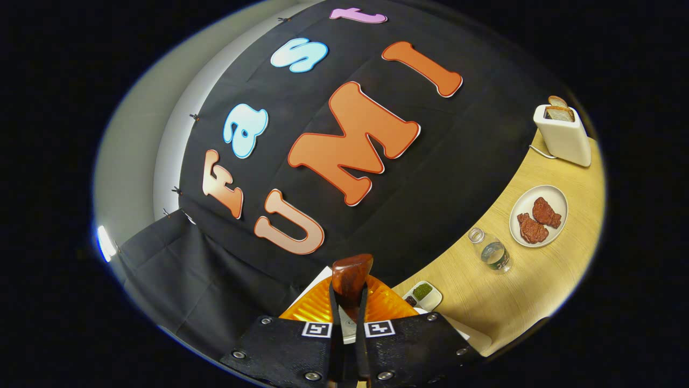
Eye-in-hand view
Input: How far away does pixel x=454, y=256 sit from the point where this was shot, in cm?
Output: 49.0
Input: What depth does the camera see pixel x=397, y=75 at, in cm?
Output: 40.0
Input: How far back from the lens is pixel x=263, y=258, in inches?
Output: 30.5
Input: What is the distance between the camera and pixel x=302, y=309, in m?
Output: 0.079
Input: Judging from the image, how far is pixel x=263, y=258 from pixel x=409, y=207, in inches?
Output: 29.7
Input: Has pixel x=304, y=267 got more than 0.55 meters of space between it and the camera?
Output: Yes.
